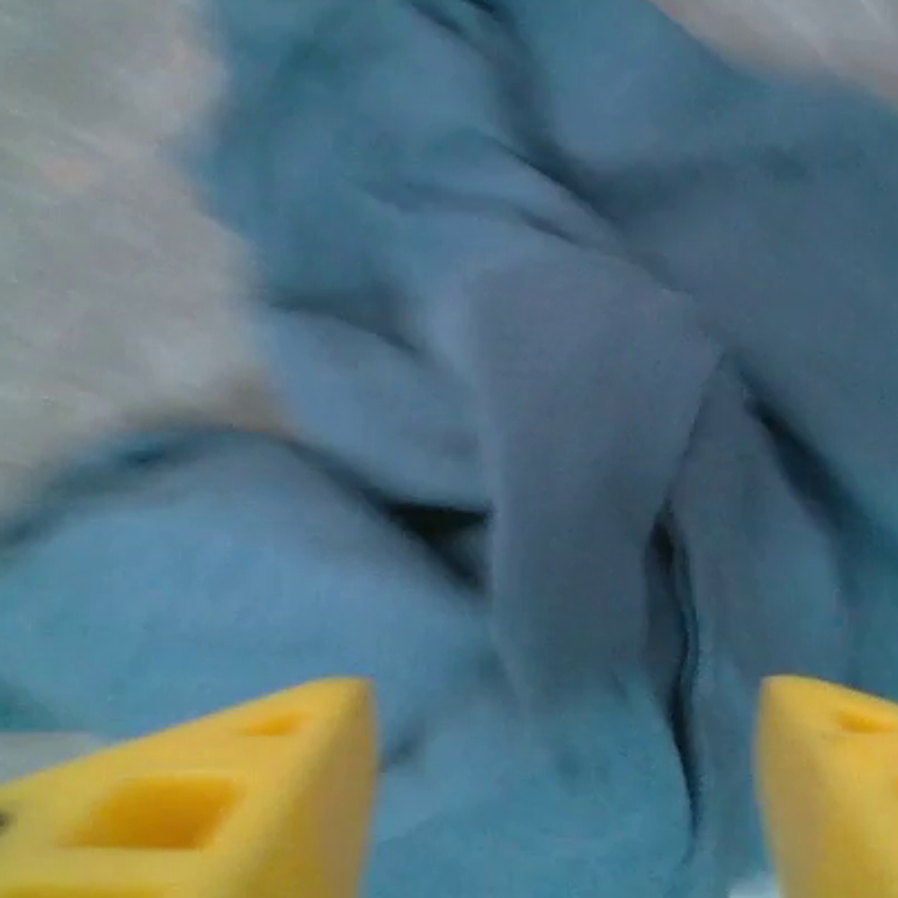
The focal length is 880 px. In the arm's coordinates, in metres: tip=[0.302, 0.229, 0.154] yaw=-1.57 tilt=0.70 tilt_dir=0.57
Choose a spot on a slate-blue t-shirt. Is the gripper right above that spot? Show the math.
Slate-blue t-shirt: at (780, 377)
Where the gripper would land: (788, 592)
Offset right in the image ≈ -0.002 m
Offset up in the image ≈ 0.053 m
Image right, in the arm's axes = (cos(yaw), sin(yaw)) = (cos(-1.57), sin(-1.57)) = (0.001, -1.000)
Image up, in the arm's axes = (-sin(yaw), cos(yaw)) = (1.000, 0.001)
Move = offset right * image right + offset up * image up = -0.002 * (0.001, -1.000) + 0.053 * (1.000, 0.001) = (0.053, 0.002) m
Goal = tip + move = (0.302, 0.229) + (0.053, 0.002) = (0.355, 0.231) m
Length of the move = sqrt(0.053^2 + 0.002^2) = 0.053 m
Lined up (within 0.02 m)? 0.053 >= 0.02, so no
